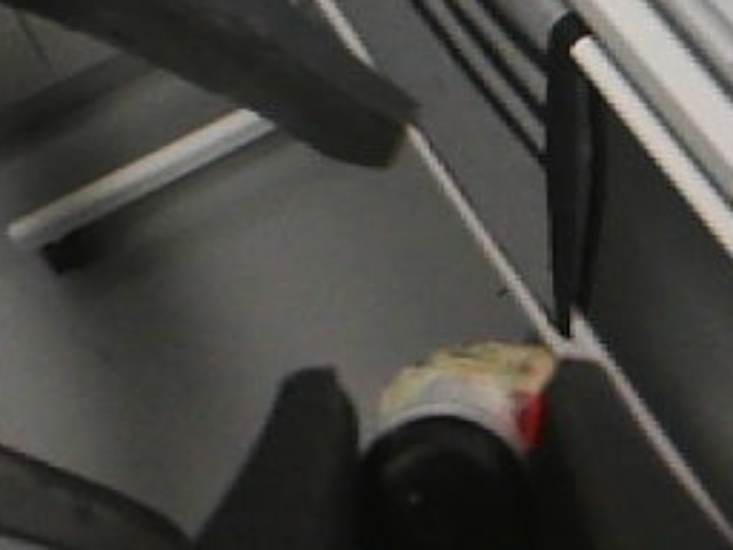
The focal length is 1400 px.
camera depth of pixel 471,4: 22.9 inches
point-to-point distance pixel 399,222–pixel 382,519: 48.3 inches
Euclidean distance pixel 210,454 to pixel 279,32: 43.9 inches
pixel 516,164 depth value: 25.4 inches
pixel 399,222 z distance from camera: 52.4 inches
